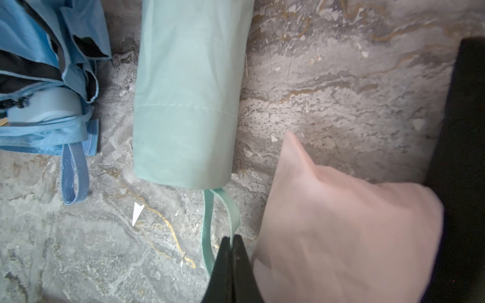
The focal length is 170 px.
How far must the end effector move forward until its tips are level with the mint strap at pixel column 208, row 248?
0.5 in

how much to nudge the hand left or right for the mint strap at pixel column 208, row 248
left 0.7 in

